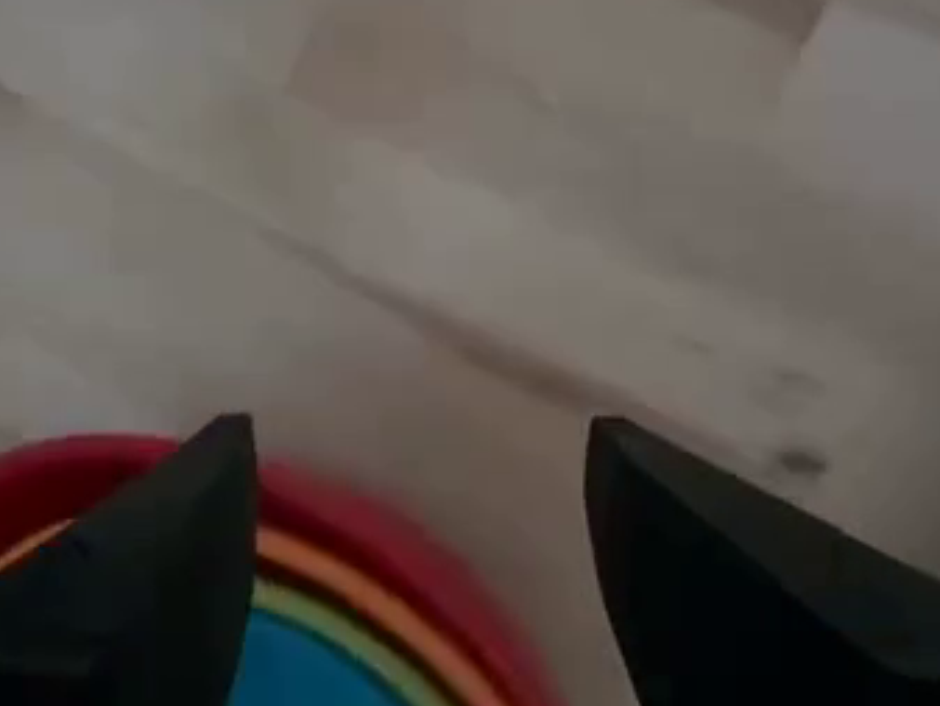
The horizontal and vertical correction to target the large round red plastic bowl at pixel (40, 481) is 9.4 cm to the left and 8.3 cm down.
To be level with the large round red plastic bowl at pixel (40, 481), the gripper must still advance 12.1 cm.
